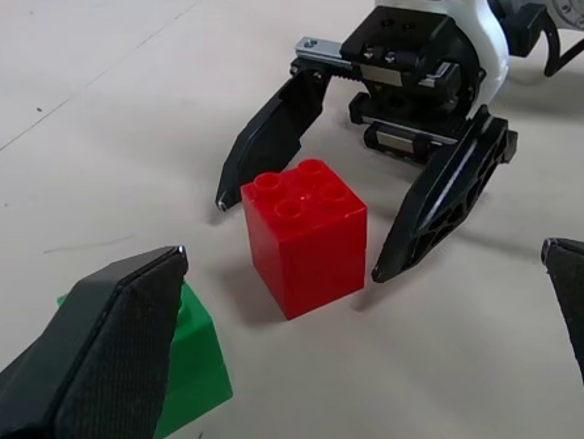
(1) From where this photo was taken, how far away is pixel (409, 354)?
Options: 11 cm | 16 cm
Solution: 16 cm
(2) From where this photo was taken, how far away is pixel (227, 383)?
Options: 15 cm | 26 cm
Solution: 15 cm
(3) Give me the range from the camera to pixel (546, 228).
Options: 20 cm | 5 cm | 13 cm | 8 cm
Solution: 20 cm
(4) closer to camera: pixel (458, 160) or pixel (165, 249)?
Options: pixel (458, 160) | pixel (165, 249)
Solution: pixel (165, 249)
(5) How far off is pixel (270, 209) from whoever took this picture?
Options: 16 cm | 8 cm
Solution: 16 cm
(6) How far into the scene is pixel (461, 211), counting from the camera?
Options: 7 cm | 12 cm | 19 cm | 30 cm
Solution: 19 cm
